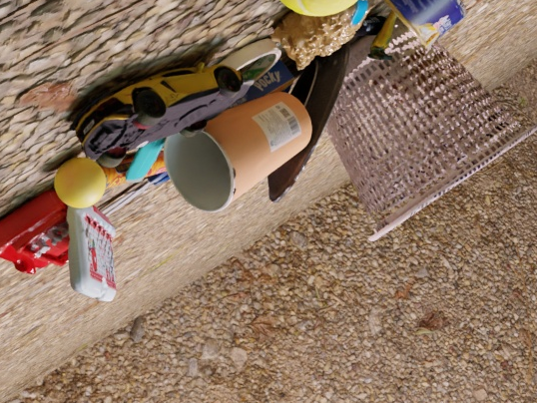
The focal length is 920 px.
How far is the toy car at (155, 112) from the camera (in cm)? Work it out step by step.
Endpoints: (83, 152), (261, 71)
Actual size ≈ 14.4 cm
Apparent size = sqrt((261 - 83)^2 + (152 - 71)^2) = 196 px
Distance = focal length * actual size / apparent size = 920 * 14.4 / 196 = 67.6 cm
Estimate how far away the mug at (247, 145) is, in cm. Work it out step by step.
Endpoints: (172, 183), (311, 118)
Actual size ≈ 13.2 cm
Apparent size = sqrt((311 - 172)^2 + (183 - 118)^2) = 153 px
Distance = focal length * actual size / apparent size = 920 * 13.2 / 153 = 79.4 cm
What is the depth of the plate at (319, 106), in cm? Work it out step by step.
Endpoints: (343, 46), (277, 201)
Actual size ≈ 16.7 cm
Apparent size = sqrt((343 - 277)^2 + (201 - 46)^2) = 168 px
Distance = focal length * actual size / apparent size = 920 * 16.7 / 168 = 91.5 cm
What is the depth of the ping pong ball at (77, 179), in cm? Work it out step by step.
Endpoints: (53, 181), (107, 181)
Actual size ≈ 4.2 cm
Apparent size = 107 - 53 = 54 px
Distance = focal length * actual size / apparent size = 920 * 4.2 / 54 = 71.6 cm
